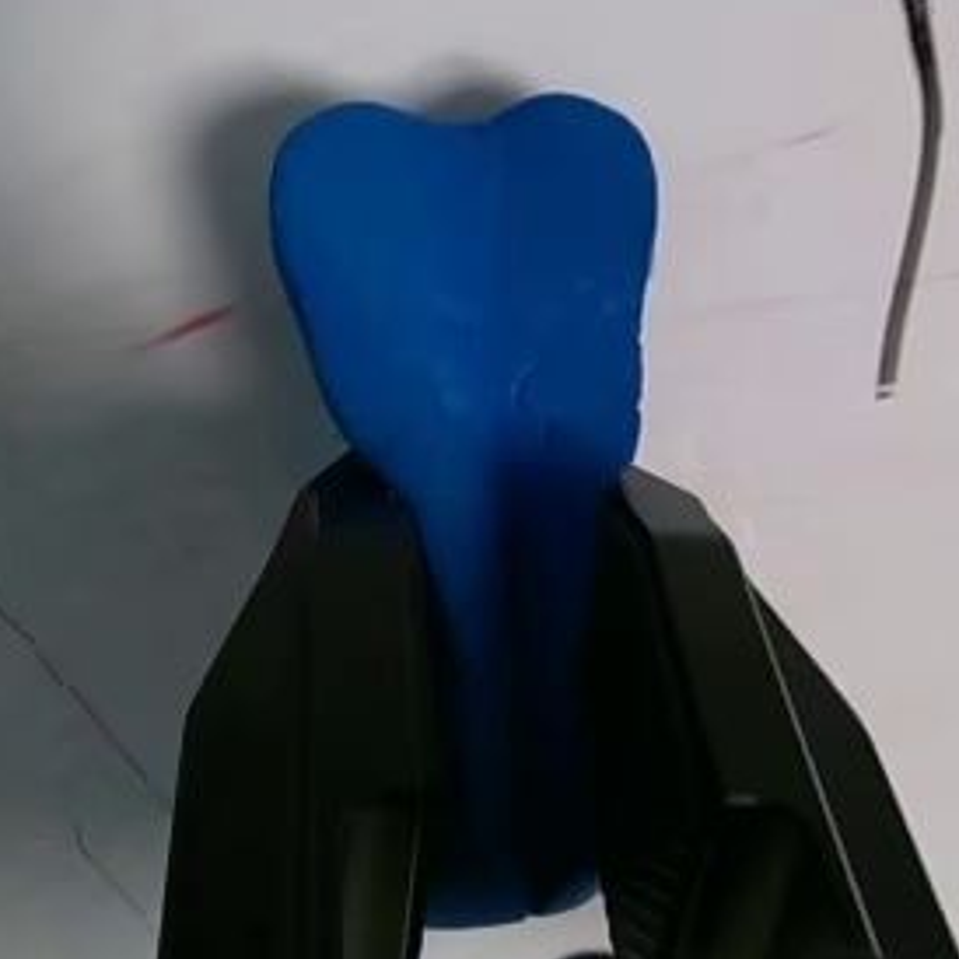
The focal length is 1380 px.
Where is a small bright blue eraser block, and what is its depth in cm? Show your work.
Position in the image: (463, 264)
Opposite edges: (460, 123), (490, 921)
Apparent span = √((490 − 460)² + (921 − 123)²) = 799 px
True span ≈ 6.9 cm
Depth = focal length × true span / apparent span = 1380 × 6.9 / 799 = 11.9 cm
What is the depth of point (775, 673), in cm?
9.5
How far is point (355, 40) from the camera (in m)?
0.142
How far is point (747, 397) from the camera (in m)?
0.148
